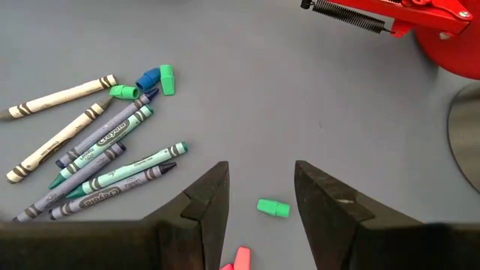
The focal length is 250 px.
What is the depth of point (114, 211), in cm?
17.8
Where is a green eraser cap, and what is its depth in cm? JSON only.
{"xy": [124, 92], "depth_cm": 19.3}
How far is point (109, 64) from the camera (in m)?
0.205
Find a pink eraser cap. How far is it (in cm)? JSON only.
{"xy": [242, 259], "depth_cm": 17.5}
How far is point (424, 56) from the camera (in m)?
0.245
